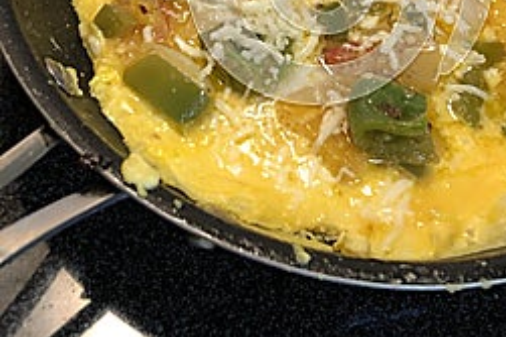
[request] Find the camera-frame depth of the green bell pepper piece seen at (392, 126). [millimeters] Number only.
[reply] 559
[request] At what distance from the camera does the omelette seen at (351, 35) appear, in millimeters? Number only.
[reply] 599
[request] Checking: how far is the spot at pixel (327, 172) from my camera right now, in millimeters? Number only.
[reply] 554
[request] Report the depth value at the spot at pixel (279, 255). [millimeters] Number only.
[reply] 480
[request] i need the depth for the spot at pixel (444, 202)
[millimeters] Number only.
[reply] 554
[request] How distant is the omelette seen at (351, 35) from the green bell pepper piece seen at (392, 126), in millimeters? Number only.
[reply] 53
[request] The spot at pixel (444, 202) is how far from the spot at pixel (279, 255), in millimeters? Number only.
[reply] 94
